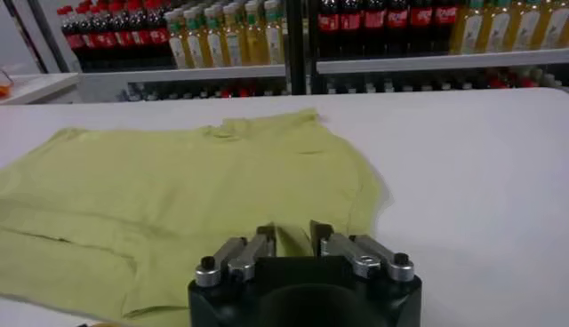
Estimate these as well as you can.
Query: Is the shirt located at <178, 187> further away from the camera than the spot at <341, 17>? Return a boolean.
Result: false
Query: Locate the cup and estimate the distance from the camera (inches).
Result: I don't see the cup anywhere in the frame.
